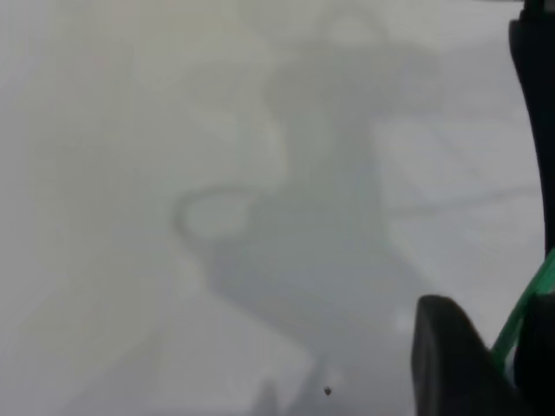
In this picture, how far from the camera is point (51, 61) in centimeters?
36.1 cm
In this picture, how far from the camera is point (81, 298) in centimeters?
29.8 cm
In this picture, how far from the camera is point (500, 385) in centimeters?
8.8 cm
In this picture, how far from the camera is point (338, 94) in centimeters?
37.7 cm
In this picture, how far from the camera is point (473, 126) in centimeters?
38.6 cm
